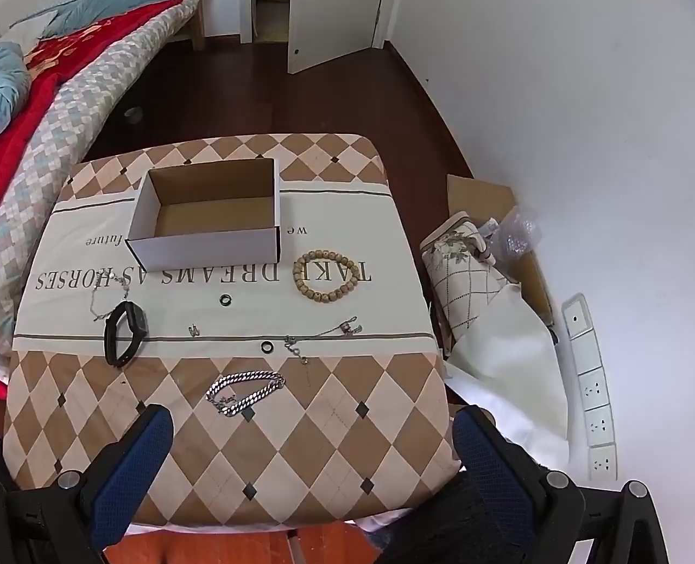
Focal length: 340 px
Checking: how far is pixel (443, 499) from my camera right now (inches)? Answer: 11.9in
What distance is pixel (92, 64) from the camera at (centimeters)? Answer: 63.3cm
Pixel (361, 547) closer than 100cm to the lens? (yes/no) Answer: yes
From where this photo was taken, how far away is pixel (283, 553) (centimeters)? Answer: 56.6cm
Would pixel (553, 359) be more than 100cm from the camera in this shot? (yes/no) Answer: no
